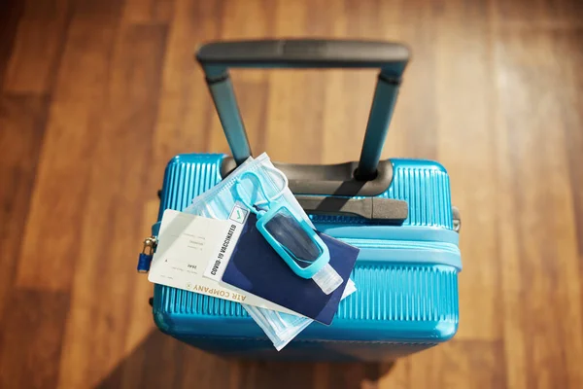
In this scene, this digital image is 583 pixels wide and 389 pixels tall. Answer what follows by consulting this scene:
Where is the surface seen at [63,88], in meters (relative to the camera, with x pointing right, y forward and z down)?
(-0.57, 1.18, -0.26)

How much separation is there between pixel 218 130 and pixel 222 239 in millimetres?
565

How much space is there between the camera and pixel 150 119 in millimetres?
1140

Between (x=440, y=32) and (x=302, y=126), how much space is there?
42cm

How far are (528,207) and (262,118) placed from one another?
634mm

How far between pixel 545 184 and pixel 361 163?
0.67 metres

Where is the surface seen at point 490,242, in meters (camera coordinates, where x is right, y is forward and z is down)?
(0.43, 1.04, 0.11)

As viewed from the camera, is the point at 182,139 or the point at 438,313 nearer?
the point at 438,313

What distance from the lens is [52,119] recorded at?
116cm

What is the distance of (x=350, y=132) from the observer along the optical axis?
43.6 inches

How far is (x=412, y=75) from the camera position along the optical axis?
115 centimetres

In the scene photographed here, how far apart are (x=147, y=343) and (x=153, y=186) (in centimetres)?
35

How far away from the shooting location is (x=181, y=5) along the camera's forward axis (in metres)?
1.21

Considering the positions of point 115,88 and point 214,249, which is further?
point 115,88

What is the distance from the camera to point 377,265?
607 mm

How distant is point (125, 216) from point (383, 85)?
0.78 meters

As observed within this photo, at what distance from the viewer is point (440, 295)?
606 millimetres

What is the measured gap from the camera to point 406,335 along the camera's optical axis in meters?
0.61

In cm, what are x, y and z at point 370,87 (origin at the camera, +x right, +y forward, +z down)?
(19, 114, -26)

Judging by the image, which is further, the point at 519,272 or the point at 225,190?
the point at 519,272

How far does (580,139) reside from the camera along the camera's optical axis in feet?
3.61
